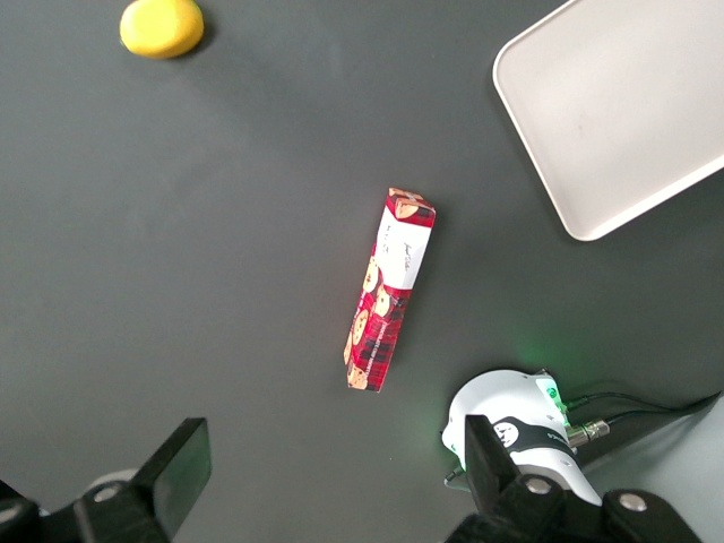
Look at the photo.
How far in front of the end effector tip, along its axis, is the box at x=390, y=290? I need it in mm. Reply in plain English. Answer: The box is 330 mm ahead.
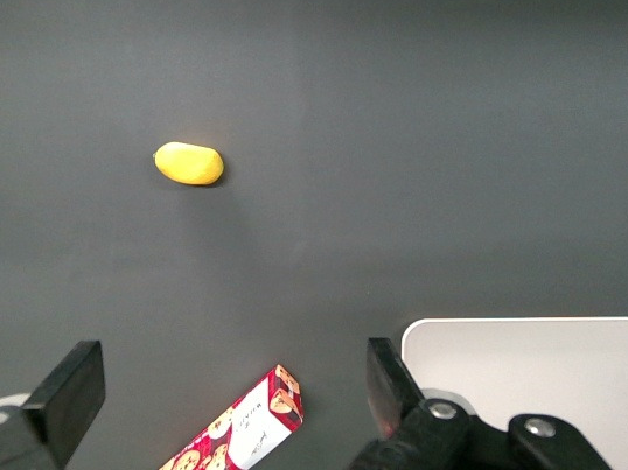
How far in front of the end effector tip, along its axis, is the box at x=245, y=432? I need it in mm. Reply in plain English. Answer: The box at x=245, y=432 is 334 mm ahead.
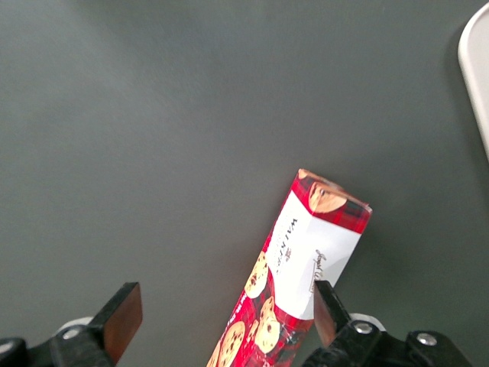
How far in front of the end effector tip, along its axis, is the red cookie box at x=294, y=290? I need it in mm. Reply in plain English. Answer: The red cookie box at x=294, y=290 is 44 mm ahead.
